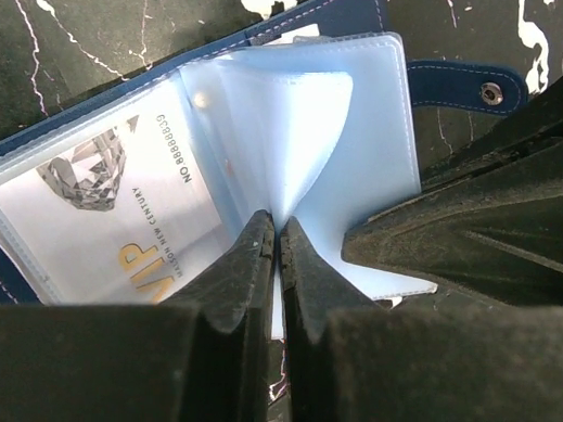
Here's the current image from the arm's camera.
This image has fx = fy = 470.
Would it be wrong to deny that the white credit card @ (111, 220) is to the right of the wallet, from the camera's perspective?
No
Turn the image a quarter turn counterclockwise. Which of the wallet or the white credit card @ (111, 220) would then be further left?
The wallet
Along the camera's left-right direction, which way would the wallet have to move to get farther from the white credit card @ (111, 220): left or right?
Right
